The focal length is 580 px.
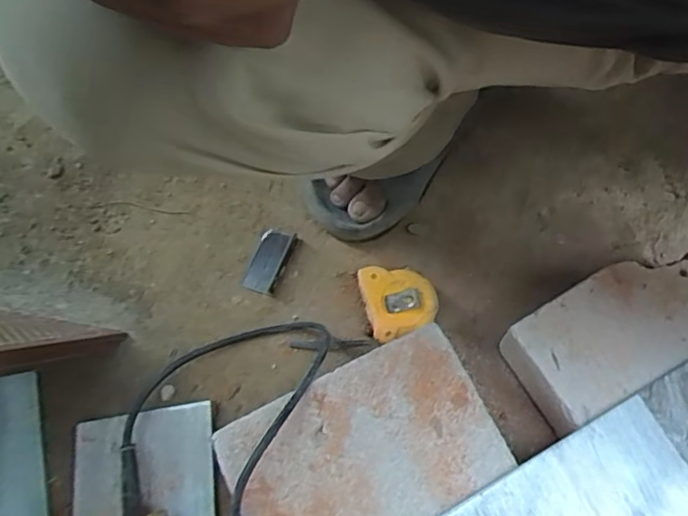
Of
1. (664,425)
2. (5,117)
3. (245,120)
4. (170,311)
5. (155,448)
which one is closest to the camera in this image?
(245,120)

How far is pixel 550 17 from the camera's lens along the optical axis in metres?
0.219

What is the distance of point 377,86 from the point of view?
0.246 m

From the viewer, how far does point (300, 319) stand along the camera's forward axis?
0.571 metres

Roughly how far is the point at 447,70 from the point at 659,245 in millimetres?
402

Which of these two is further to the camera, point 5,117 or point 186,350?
point 5,117

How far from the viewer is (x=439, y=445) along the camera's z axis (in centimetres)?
44.4

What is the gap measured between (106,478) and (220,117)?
1.370ft

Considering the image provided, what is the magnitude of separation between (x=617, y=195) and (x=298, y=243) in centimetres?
33.8

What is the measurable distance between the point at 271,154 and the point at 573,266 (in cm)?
40.2

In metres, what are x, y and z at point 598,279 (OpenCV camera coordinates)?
(0.218, 0.018, 0.474)

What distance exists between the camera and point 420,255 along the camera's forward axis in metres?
0.583

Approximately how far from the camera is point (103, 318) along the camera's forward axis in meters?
0.591

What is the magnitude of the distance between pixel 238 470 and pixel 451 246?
284 mm

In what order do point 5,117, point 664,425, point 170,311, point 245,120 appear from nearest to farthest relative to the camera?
point 245,120 < point 664,425 < point 170,311 < point 5,117

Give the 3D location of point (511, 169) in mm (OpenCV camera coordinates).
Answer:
(182, -96, 609)

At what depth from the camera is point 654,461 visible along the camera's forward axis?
0.415 meters

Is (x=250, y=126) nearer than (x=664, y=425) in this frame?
Yes

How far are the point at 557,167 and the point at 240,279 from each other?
34.9cm

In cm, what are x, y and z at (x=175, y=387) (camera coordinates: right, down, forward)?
(-15.0, 11.7, 55.7)

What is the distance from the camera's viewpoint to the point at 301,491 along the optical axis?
44.3cm

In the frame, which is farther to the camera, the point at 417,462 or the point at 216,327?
the point at 216,327

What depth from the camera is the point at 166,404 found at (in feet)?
1.798
